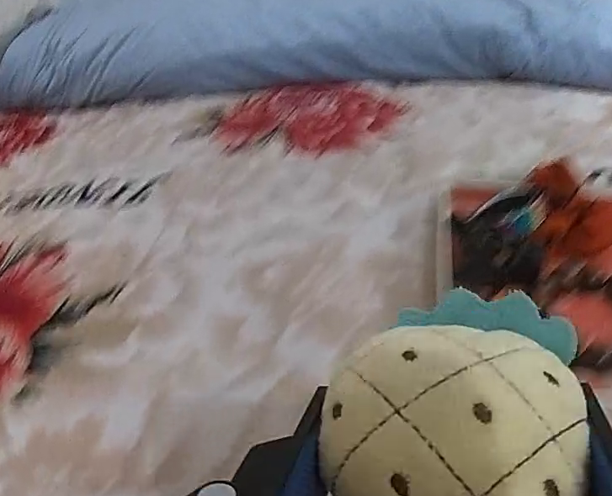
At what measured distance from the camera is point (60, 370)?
0.305 metres

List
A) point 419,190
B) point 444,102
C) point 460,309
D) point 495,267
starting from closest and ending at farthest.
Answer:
1. point 460,309
2. point 495,267
3. point 419,190
4. point 444,102

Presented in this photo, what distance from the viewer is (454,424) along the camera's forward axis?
0.086 m

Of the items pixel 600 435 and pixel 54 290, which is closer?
pixel 600 435

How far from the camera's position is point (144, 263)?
1.323ft

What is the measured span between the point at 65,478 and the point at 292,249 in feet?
0.759

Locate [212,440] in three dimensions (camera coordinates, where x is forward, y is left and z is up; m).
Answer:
(0.251, 0.052, -0.096)

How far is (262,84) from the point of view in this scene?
0.786 m

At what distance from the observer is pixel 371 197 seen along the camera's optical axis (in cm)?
45.3

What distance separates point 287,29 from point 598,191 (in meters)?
0.559

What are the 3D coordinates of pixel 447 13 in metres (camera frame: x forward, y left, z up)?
(0.729, -0.200, 0.367)

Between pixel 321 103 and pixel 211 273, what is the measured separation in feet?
1.257

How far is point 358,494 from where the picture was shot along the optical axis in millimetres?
92

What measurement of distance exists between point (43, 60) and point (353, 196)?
2.393 feet

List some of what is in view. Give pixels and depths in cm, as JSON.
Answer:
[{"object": "cream plush pineapple", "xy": [452, 458], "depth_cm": 8.3}]

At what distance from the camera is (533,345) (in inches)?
4.07

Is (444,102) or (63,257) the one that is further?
(444,102)

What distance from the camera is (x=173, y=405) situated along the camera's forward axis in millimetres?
274
